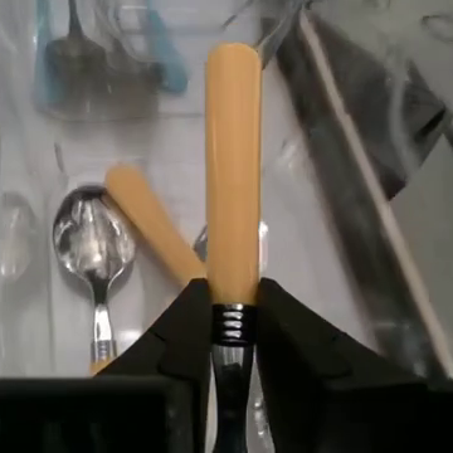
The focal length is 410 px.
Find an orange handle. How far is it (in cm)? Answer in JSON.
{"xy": [233, 62], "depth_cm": 10.6}
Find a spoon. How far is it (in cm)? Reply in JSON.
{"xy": [93, 240], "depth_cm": 21.2}
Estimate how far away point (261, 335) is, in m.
0.090
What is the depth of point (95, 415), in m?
0.033
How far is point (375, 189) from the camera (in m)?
0.254
